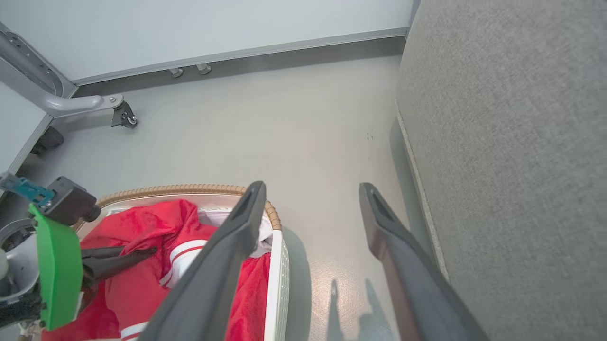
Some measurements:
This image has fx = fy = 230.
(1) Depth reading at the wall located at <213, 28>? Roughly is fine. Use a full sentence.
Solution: From the viewpoint of this photo, the wall located at <213, 28> is 0.52 m away.
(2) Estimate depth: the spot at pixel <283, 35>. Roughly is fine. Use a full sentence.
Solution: The camera sees the spot at pixel <283, 35> at a depth of 0.54 m.
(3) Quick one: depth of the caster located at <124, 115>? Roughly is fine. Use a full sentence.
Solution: Measured from the camera, the caster located at <124, 115> is 0.57 m away.
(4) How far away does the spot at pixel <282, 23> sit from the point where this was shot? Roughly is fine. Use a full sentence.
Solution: The range from the camera to the spot at pixel <282, 23> is 0.52 m.
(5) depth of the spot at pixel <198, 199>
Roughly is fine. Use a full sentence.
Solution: Along the camera's viewing axis, the spot at pixel <198, 199> is 0.31 m out.
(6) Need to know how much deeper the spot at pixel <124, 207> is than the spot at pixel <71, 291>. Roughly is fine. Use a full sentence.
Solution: The additional distance from the camera to the spot at pixel <124, 207>, beyond the spot at pixel <71, 291>, is 0.14 m.
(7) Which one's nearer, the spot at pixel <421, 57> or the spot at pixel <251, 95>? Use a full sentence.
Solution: Measured from the camera, the closer of the spot at pixel <421, 57> and the spot at pixel <251, 95> is the spot at pixel <421, 57>.
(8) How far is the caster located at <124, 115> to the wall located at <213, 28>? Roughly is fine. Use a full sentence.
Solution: The real-world distance between the caster located at <124, 115> and the wall located at <213, 28> is approximately 0.31 m.
